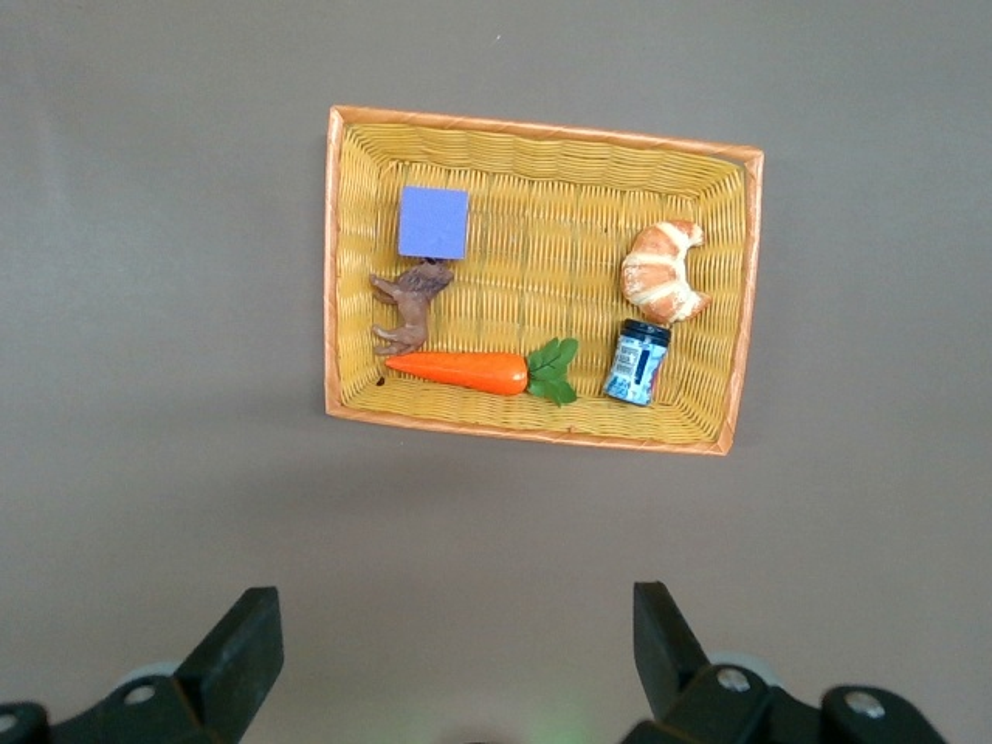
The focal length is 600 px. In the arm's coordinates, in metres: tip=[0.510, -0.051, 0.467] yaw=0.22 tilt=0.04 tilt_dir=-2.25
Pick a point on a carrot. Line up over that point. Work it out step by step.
Carrot: at (501, 372)
Where the gripper would land: (497, 374)
Offset right in the picture ≈ 0.003 m
Offset up in the picture ≈ 0.001 m
Picture right, in the arm's axes = (cos(yaw), sin(yaw)) = (cos(0.22), sin(0.22)) = (0.976, 0.218)
Picture up, in the arm's axes = (-sin(yaw), cos(yaw)) = (-0.218, 0.976)
Move = offset right × picture right + offset up × picture up = 0.003 × (0.976, 0.218) + 0.001 × (-0.218, 0.976) = (0.003, 0.002) m
Goal = tip + move = (0.510, -0.051) + (0.003, 0.002) = (0.513, -0.049) m
Length of the move = √(0.003² + 0.002²) = 0.004 m
Lined up before moving (within 0.02 m)? 0.004 < 0.02, so yes
